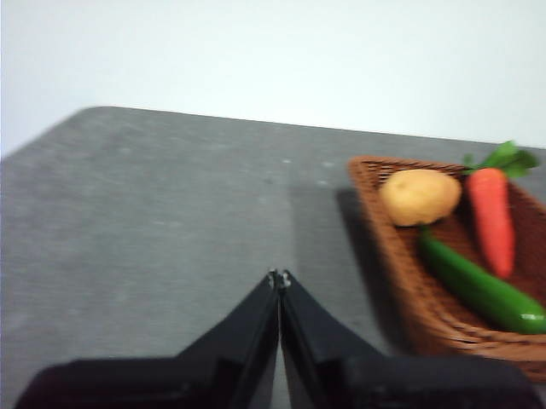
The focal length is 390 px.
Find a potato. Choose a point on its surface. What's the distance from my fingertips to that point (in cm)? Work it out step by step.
Where the fingertips would meet: pixel (279, 283), depth ≈ 13.3 cm
Potato: pixel (421, 196), depth ≈ 39.9 cm
Forward = object depth − fingertip depth = 39.9 − 13.3 = 26.6 cm
Right of the fingertips ≈ 14.6 cm
Down from the fingertips ≈ -3.6 cm
Straight-line distance = √(forward² + right² + down²) = √(26.6² + 14.6² + (-3.6)²) = 30.6 cm
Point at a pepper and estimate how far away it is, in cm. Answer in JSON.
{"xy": [477, 285], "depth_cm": 31.2}
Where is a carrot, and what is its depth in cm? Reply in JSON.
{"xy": [495, 219], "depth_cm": 39.2}
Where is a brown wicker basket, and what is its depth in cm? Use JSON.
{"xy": [401, 255], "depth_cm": 28.8}
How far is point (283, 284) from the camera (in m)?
0.119
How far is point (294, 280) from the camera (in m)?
0.120
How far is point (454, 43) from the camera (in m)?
0.702
